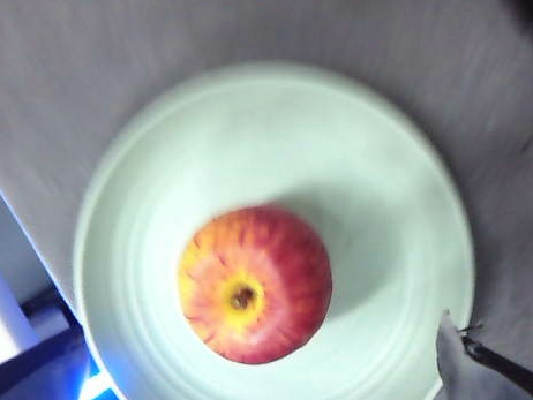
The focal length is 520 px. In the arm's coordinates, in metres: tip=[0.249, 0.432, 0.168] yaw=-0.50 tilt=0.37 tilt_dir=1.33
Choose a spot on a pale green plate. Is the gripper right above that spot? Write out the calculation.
Pale green plate: pixel (373, 196)
Going straight down, the gripper lands at: (284, 298)
Error right in the picture ~ 0.043 m
Error up in the picture ~ 0.049 m
Picture right, in the arm's axes = (cos(yaw), sin(yaw)) = (cos(-0.50), sin(-0.50)) = (0.878, -0.479)
Picture up, in the arm's axes = (-sin(yaw), cos(yaw)) = (0.479, 0.878)
Move = error right * picture right + error up * picture up = 0.043 * (0.878, -0.479) + 0.049 * (0.479, 0.878) = (0.061, 0.022) m
Target = tip + move = (0.249, 0.432) + (0.061, 0.022) = (0.310, 0.454) m
Distance to move = sqrt(0.061**2 + 0.022**2) = 0.065 m
Lined up (within 0.02 m)? 0.065 >= 0.02, so no
